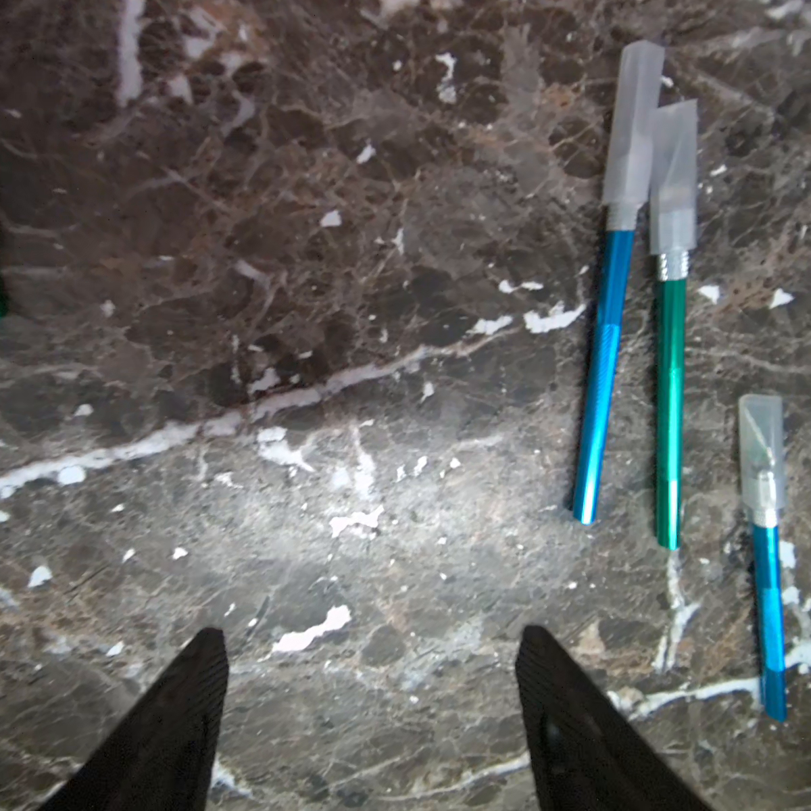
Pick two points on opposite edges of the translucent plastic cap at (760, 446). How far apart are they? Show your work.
Real size: about 4.8 cm
Edges: (759, 395), (764, 526)
Apparent size = sqrt((764 - 759)^2 + (526 - 395)^2) = 131 px
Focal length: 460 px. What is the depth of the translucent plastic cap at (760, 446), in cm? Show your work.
Depth = focal length * real size / apparent size = 460 * 4.8 / 131 = 16.9 cm
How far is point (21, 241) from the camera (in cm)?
13.0
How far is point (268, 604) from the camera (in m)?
0.164
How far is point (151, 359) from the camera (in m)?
0.141
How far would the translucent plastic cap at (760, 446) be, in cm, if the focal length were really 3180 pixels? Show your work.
Depth = focal length * real size / apparent size = 3180 * 4.8 / 131 = 116.5 cm
